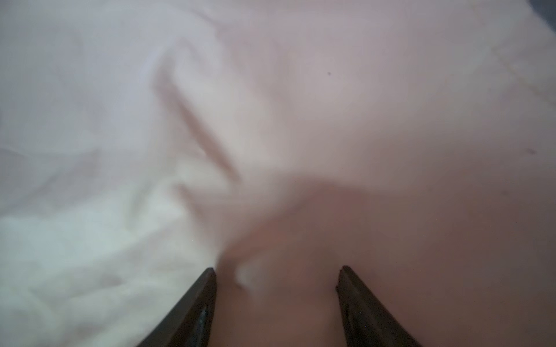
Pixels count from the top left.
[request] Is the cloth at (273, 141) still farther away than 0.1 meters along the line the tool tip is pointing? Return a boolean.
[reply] false
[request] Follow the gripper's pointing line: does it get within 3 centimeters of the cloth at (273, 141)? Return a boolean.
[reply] false
